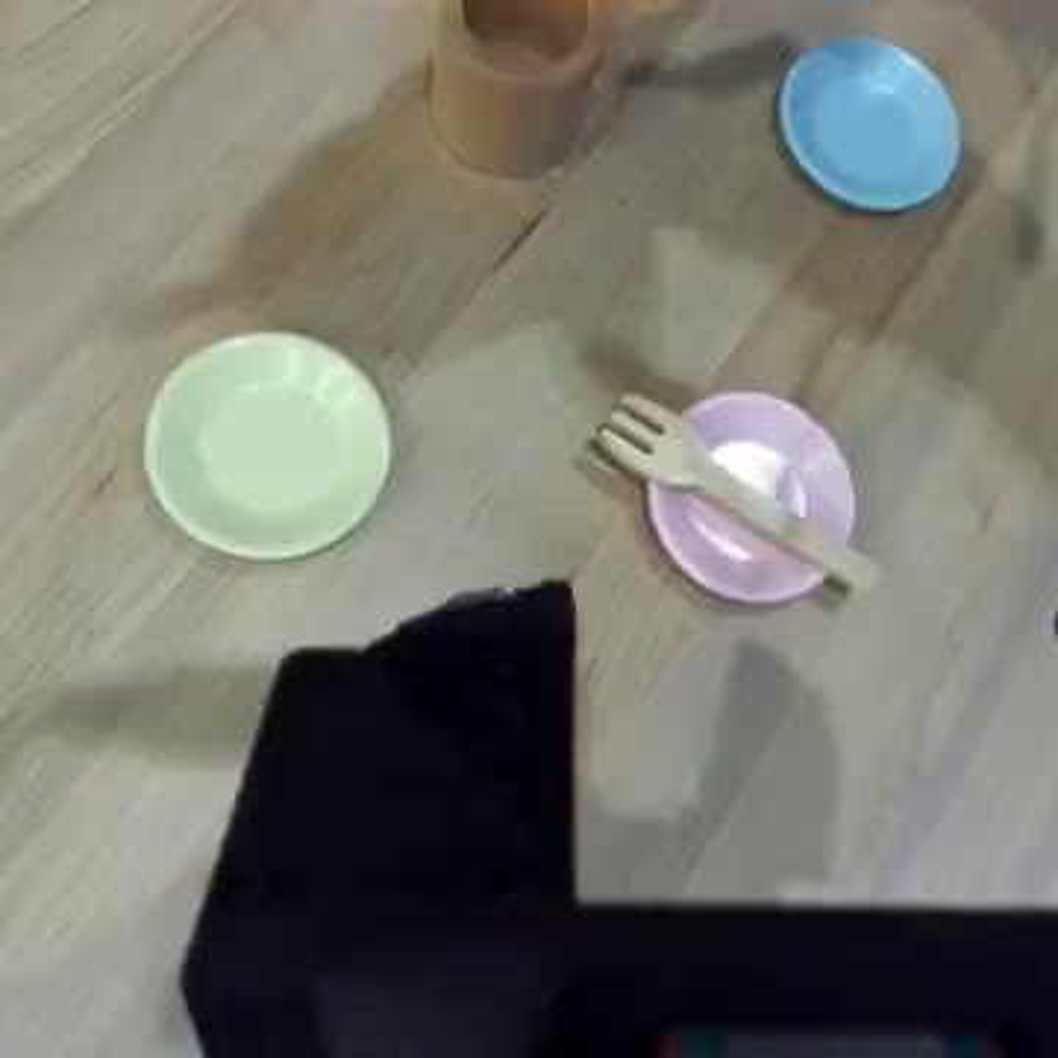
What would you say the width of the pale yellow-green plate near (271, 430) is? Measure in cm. roughly 8 cm
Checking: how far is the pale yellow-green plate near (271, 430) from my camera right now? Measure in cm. 37 cm.
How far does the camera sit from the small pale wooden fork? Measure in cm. It's roughly 38 cm from the lens.
